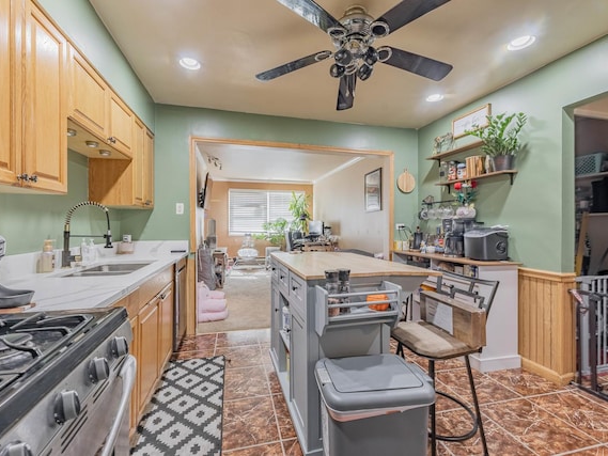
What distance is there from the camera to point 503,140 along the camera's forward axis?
2651 millimetres

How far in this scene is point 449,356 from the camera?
137 centimetres

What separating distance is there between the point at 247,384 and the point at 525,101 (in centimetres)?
325

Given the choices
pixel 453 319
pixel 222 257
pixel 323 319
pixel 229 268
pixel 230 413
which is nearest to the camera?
pixel 323 319

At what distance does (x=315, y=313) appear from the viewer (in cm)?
139

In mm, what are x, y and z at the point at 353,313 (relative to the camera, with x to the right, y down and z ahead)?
(223, 389, 1358)

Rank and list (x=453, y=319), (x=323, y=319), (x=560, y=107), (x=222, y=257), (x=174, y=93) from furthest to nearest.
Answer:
(x=222, y=257)
(x=174, y=93)
(x=560, y=107)
(x=453, y=319)
(x=323, y=319)

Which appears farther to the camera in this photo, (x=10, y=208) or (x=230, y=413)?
(x=230, y=413)

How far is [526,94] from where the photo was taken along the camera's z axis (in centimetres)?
256

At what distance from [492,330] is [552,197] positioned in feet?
3.84

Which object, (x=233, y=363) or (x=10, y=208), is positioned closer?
(x=10, y=208)

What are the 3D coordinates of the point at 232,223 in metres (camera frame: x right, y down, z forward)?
(-2.10, -0.13, 8.67)

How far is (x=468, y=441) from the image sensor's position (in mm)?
1655

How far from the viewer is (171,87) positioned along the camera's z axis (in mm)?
2759

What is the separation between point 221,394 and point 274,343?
0.54 meters

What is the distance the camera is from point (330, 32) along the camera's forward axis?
163 cm

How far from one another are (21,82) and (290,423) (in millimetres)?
2149

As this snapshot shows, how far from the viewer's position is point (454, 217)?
10.3ft

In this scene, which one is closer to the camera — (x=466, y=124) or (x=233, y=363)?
(x=233, y=363)

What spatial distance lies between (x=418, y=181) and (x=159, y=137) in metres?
3.15

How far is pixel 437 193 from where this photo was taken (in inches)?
140

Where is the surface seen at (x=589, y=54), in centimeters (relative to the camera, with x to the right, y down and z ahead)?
(201, -122, 213)

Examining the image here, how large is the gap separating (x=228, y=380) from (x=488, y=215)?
2.79m
